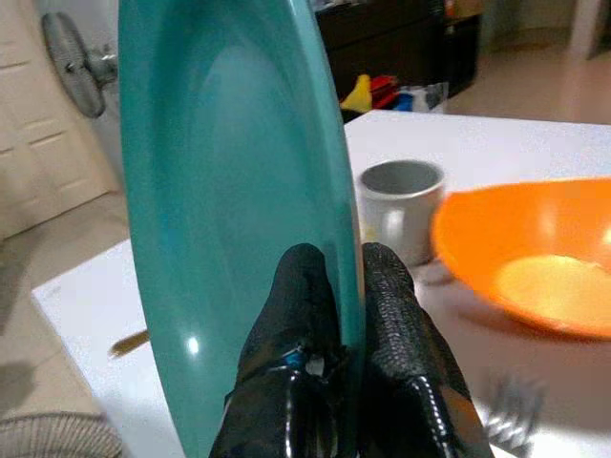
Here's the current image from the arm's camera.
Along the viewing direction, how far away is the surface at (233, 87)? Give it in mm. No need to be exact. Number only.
128

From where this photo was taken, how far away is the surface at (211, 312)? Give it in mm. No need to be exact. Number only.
192

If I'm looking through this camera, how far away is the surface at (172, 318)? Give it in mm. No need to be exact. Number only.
207

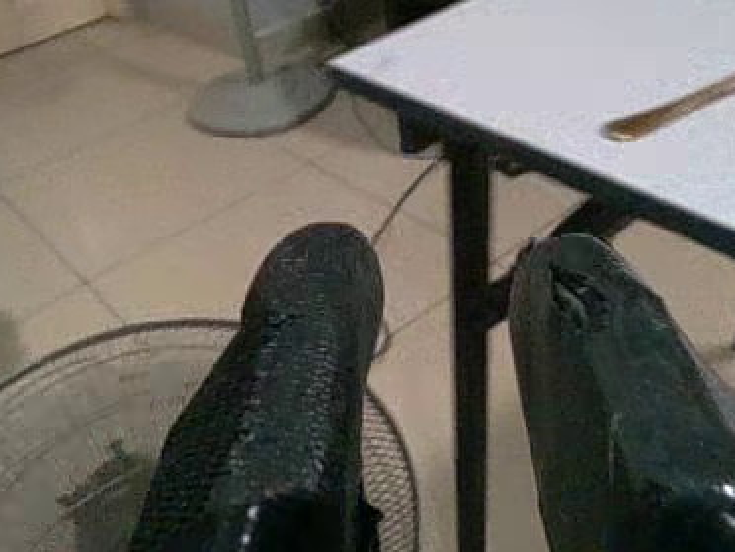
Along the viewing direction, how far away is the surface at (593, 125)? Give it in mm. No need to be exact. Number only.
405

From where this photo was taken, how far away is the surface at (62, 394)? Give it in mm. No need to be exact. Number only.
551

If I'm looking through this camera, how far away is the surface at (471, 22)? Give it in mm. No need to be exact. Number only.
528

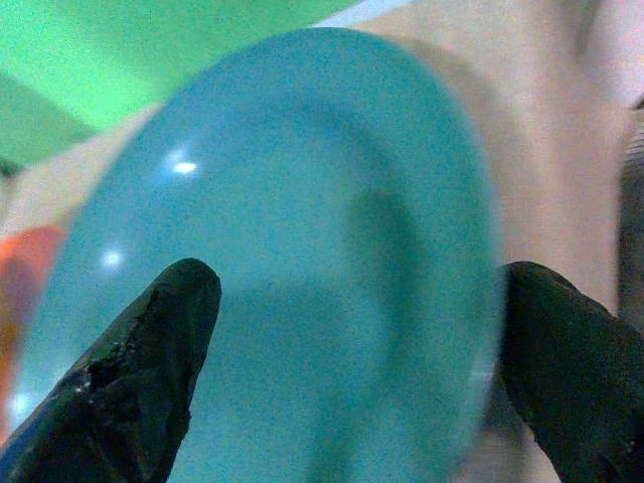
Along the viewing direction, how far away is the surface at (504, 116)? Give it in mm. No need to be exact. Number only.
131

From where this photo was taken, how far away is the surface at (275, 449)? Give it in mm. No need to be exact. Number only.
125

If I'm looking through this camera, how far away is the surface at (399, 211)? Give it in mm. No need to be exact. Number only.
124

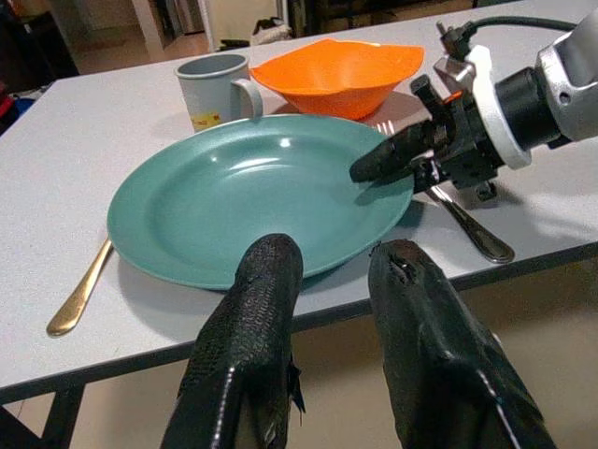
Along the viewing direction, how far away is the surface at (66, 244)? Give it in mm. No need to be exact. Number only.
318

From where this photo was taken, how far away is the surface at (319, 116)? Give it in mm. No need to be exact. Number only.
366

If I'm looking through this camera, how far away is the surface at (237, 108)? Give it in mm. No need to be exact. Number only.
398

